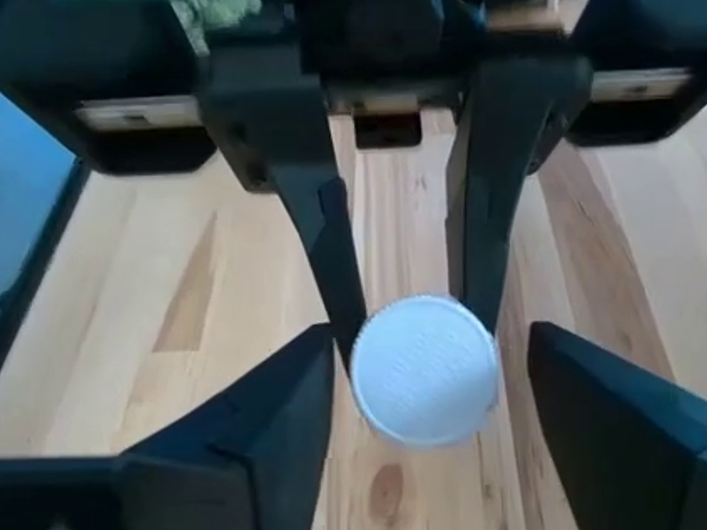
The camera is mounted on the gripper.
the white cap seen at <422, 366> observed depth (m) = 0.10
